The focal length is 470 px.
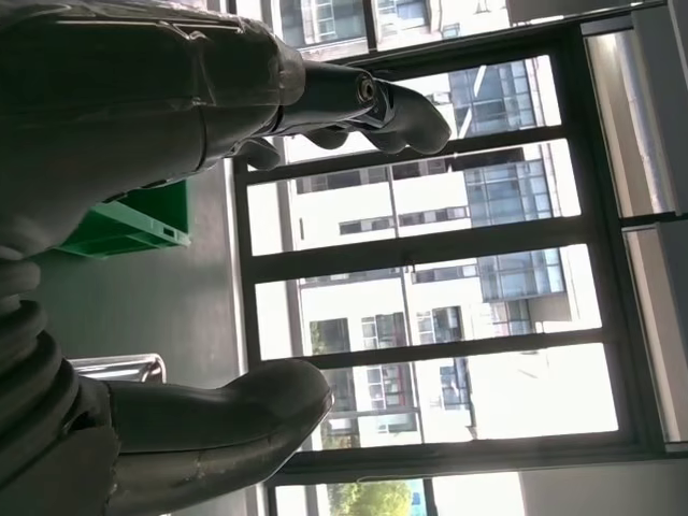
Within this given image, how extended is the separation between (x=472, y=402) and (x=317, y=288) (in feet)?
2.883

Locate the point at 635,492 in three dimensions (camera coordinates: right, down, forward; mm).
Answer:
(1145, 924, 1826)

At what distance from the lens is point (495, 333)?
82.11 inches

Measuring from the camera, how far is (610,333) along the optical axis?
1.937m

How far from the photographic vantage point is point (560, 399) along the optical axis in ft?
6.487

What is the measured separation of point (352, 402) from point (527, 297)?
0.925 meters

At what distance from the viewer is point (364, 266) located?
7.328ft

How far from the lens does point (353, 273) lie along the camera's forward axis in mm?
2242

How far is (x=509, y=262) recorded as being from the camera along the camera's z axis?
6.959 feet

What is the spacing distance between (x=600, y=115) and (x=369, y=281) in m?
1.253

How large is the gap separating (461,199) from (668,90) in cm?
90.2

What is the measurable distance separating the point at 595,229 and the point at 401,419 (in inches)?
46.86

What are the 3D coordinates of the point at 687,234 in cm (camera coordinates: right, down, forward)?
(134.0, -9.0, 183.2)

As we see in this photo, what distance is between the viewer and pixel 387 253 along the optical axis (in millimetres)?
2225

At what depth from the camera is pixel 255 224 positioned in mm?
2364

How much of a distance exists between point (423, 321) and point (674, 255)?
1030 mm

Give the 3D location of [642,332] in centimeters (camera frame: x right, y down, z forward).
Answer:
(120.5, 30.3, 189.2)

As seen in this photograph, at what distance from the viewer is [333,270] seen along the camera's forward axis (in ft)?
7.398
